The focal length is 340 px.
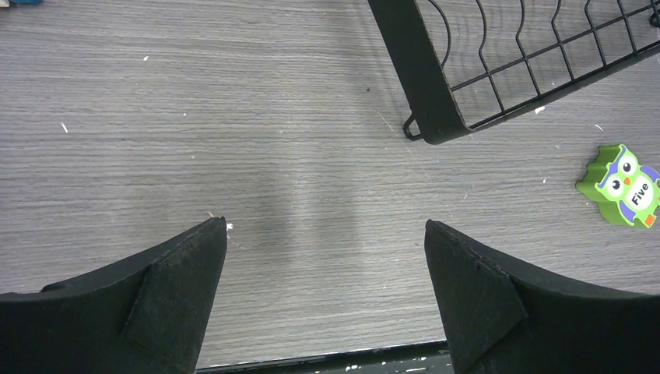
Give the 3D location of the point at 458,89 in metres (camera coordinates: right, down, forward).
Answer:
(0.106, -0.082, 0.276)

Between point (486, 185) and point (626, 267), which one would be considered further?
point (626, 267)

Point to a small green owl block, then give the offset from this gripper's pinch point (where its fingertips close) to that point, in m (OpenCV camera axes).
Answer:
[626,188], offset (0.258, -0.019, 0.137)

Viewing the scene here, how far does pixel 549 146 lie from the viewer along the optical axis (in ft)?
0.961

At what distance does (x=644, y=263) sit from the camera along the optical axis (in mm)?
312

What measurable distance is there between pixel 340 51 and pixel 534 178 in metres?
0.197

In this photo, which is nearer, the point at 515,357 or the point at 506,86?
the point at 515,357

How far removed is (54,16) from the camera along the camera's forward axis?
0.219 meters

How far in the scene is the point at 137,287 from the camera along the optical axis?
0.081 m

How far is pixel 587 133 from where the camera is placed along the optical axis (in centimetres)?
30.1

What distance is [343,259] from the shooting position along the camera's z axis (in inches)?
10.07

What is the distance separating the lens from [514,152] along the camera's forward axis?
11.26 inches

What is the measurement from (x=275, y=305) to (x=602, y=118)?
33.1 centimetres

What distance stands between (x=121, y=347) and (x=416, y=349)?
244 mm

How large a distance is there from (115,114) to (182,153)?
0.050 metres

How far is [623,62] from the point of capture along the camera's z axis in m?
0.274

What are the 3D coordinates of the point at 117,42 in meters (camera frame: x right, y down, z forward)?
(-0.144, -0.100, 0.227)

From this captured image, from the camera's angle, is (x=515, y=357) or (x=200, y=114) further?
(x=200, y=114)
